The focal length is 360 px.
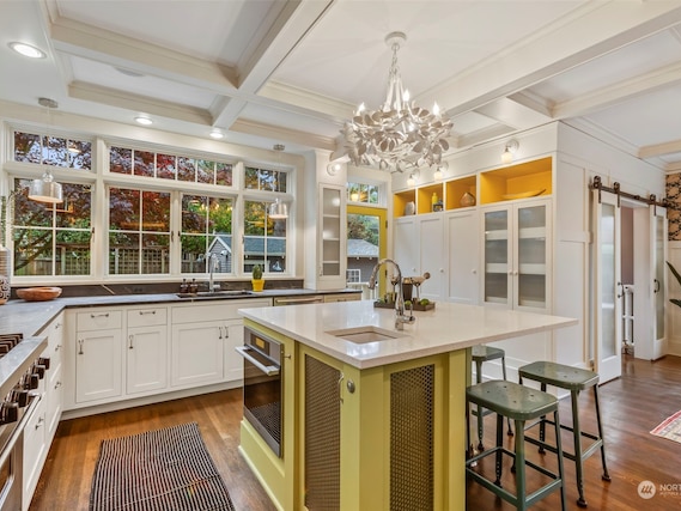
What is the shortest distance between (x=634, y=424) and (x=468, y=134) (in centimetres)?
319

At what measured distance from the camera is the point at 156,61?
2520 millimetres

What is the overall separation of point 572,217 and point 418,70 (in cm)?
218

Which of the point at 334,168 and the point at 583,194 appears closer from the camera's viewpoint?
the point at 583,194

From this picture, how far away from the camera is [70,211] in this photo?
11.7ft

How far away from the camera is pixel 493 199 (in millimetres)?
4247

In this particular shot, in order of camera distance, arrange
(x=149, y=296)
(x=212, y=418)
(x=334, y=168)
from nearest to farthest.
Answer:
(x=212, y=418) → (x=149, y=296) → (x=334, y=168)

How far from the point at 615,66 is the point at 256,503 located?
3.79 meters

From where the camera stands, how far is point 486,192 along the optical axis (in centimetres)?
420

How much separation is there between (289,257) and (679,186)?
5483 mm

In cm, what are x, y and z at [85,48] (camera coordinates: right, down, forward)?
(-160, -130, 229)

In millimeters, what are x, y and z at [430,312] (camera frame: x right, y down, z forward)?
(627, 401, 2532)

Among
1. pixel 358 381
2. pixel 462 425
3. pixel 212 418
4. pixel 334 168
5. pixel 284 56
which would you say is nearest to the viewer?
pixel 358 381

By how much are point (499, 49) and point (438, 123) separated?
0.80 m

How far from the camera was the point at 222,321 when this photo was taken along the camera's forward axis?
3.65m

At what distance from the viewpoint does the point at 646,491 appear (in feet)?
6.87

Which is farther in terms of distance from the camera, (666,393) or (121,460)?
(666,393)

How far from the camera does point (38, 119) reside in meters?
3.26

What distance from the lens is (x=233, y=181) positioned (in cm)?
438

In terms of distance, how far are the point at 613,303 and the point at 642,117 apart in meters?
1.99

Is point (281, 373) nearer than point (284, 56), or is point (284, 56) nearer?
point (281, 373)

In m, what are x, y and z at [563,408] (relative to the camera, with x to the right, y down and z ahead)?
(2.02, 1.39, 3.27)

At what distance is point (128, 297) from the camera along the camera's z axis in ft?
11.5
